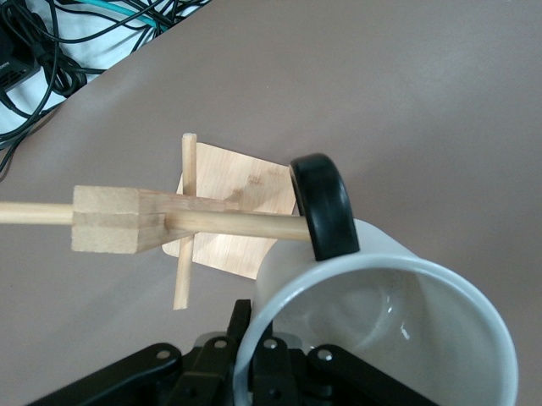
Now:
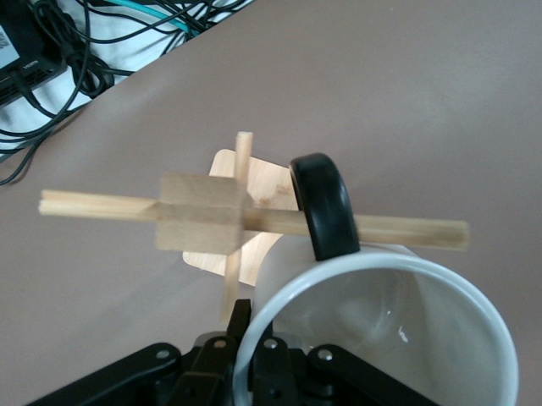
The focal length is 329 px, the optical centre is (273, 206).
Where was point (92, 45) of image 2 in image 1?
[62, 44]
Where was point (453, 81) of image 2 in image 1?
[418, 67]
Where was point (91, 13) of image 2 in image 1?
[59, 12]
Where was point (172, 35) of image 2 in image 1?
[141, 31]
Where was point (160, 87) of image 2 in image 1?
[132, 84]
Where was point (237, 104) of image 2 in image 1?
[208, 98]
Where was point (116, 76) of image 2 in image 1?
[88, 75]
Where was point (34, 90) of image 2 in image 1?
[8, 92]
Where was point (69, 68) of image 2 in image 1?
[41, 68]
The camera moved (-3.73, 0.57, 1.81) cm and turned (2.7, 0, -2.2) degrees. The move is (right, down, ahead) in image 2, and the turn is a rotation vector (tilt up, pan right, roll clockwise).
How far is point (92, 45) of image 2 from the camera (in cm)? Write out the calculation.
In image 1: (62, 44)
Lens distortion: small
Corrected for the turn = (62, 44) rotated by (-2.7, 0, 2.2) degrees = (73, 55)
Disparity in x = 73 − 92 = -19 px
Pixels from centre = 73 − 273 = -200 px
Depth = (focal length × move right − pixels from centre × move ahead) / disparity = (329 × (-3.73) − (-200) × 1.81) / (-19) = (-1227.17 − (-362)) / (-19) = -865.17 / (-19) = 45.5 cm
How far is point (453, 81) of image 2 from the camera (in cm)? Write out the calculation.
In image 1: (418, 67)
Lens distortion: small
Corrected for the turn = (418, 67) rotated by (-2.7, 0, 2.2) degrees = (420, 90)
Disparity in x = 420 − 453 = -33 px
Pixels from centre = 420 − 273 = 147 px
Depth = (focal length × move right − pixels from centre × move ahead) / disparity = (329 × (-3.73) − 147 × 1.81) / (-33) = (-1227.17 − 266.07) / (-33) = -1493.24 / (-33) = 45.2 cm
